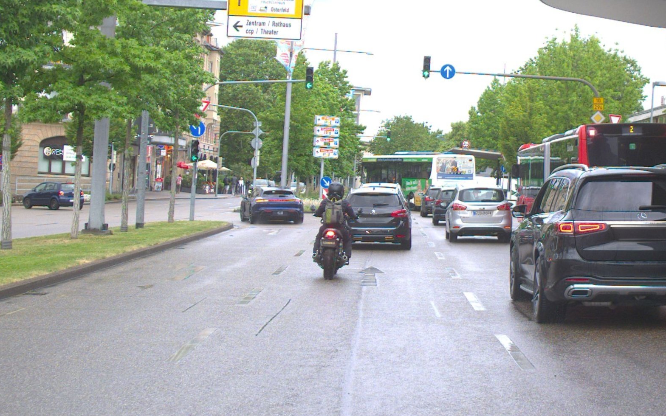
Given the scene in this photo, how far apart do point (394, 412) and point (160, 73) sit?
25058mm

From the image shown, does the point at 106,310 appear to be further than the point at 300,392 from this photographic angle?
Yes

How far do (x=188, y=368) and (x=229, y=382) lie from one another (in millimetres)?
804

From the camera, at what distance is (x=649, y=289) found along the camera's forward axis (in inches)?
600

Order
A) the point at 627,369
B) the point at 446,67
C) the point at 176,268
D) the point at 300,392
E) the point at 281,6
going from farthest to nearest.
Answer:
the point at 446,67 > the point at 281,6 > the point at 176,268 > the point at 627,369 > the point at 300,392

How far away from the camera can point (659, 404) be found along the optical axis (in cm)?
1054

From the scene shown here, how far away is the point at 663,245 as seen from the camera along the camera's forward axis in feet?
50.2

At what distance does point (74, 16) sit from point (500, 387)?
58.7 feet

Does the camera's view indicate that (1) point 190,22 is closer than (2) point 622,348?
No

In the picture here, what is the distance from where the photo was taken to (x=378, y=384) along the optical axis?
36.9 ft

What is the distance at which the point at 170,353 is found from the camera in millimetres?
13292

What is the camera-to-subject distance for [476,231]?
3839cm

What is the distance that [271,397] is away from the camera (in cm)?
1053

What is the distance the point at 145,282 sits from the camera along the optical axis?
22.1 m

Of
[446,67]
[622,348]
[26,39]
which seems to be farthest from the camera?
[446,67]

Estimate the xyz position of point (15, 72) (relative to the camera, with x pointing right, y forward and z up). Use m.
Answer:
(-5.97, 27.43, 2.53)

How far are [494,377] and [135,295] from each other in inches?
333

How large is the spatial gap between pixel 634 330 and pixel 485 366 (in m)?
3.83

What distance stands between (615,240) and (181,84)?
24.3 meters

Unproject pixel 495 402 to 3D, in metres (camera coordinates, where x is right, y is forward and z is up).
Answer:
(1.17, 10.50, -1.40)

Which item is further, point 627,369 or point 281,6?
point 281,6

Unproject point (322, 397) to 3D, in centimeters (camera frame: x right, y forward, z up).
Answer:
(-8, 1056, -136)

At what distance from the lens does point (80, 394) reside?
35.0ft
